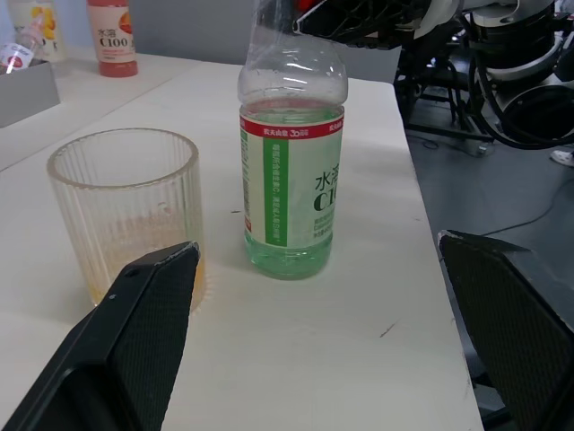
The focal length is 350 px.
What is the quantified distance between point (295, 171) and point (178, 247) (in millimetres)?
111

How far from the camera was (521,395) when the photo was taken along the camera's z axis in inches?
2.65

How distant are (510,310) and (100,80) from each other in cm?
66.0

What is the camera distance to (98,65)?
2.104 feet

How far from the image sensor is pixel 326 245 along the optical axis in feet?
0.78

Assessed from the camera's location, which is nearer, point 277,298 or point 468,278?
point 468,278

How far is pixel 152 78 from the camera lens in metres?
0.61

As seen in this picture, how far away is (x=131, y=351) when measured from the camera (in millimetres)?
62

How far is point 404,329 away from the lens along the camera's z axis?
212mm

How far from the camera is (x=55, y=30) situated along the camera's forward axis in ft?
1.78

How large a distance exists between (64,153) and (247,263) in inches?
5.12

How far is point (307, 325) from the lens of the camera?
8.23 inches

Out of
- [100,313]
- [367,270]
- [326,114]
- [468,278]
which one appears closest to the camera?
[100,313]

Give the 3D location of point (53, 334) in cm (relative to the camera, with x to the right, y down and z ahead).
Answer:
(-12.7, 6.5, 19.1)

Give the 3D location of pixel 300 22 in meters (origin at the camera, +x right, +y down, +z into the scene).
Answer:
(0.008, -0.097, 0.176)

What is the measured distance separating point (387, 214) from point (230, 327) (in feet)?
0.58

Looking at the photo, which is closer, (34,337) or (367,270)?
(34,337)

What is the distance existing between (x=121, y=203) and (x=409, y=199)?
26.6 cm

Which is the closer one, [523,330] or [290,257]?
[523,330]

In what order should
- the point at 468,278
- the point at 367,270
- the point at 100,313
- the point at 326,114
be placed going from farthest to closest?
the point at 367,270, the point at 326,114, the point at 468,278, the point at 100,313

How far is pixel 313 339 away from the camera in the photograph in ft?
0.66

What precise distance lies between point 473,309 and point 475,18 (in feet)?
0.96

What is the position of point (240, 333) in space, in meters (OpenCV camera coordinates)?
(-0.025, 0.067, 0.201)
